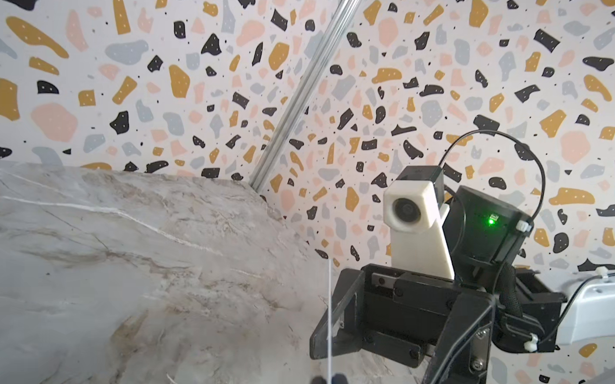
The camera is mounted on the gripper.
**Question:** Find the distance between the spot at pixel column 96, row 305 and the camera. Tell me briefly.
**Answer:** About 34.6 centimetres.

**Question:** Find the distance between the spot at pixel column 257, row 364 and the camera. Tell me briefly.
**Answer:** About 38.9 centimetres.

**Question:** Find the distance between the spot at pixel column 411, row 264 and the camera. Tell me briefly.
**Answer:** About 23.7 centimetres.

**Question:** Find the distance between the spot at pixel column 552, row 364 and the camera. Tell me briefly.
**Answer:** About 57.2 centimetres.

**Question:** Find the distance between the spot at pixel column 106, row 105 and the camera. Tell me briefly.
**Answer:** About 54.8 centimetres.

